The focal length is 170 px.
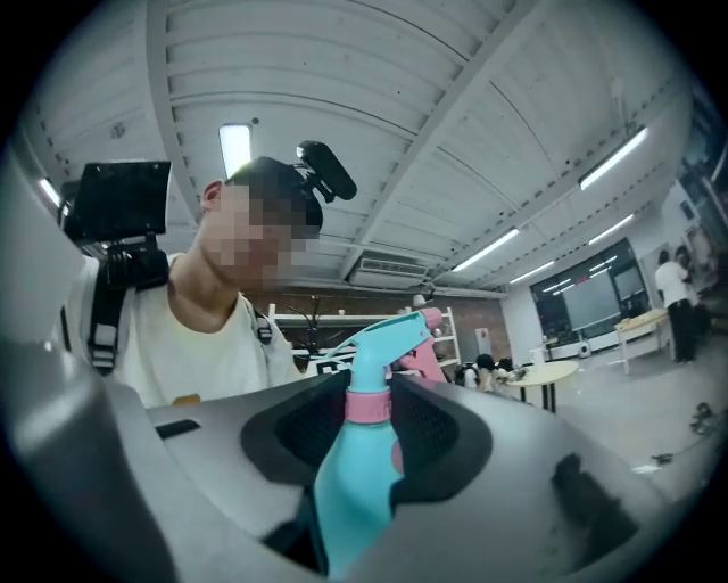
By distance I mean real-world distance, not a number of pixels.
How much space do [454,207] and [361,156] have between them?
57.87 inches

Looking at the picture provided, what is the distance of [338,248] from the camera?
2.83 meters

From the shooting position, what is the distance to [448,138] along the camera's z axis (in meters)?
1.23

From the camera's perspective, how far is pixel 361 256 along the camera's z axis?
2.87 metres

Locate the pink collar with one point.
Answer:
(367,407)

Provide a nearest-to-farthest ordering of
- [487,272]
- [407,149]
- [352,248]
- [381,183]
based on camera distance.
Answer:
[407,149]
[381,183]
[352,248]
[487,272]

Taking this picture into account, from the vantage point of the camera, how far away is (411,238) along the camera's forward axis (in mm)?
2757

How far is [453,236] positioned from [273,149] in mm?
2849

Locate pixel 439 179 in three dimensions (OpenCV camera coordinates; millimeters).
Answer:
(821, -1290, 1693)

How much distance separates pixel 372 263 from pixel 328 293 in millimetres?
1092

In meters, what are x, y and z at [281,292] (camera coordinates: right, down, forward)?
(-1.608, 0.015, 2.981)

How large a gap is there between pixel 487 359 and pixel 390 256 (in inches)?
88.27

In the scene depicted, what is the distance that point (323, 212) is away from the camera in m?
2.05

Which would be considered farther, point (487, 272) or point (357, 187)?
point (487, 272)

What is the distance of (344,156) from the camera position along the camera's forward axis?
4.577 feet

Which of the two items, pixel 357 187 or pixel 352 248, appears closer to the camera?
pixel 357 187

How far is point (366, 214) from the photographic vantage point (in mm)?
2172

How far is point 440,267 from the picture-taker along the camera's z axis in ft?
12.38
